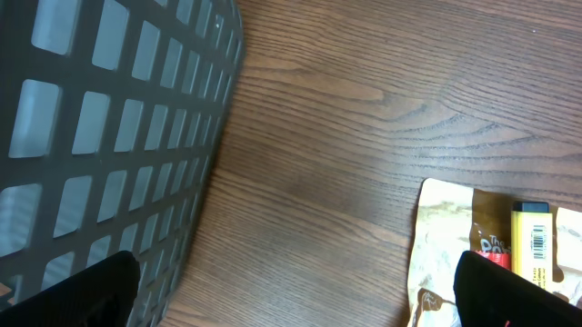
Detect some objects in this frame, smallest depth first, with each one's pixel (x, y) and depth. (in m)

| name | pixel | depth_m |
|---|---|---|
| gray plastic basket | [114, 113] | 0.125 |
| yellow box | [531, 232] | 0.221 |
| brown and white package | [452, 219] | 0.257 |

